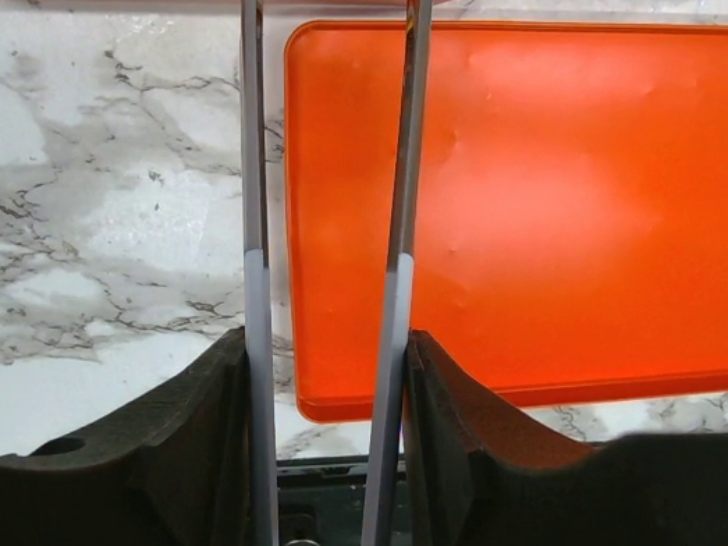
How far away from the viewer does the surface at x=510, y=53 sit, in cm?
25.1
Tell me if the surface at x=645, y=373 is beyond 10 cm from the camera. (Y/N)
Y
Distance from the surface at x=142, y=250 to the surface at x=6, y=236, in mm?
61
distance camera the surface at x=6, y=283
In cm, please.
25.6
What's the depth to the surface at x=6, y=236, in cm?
24.8
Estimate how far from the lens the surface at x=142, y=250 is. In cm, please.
26.0
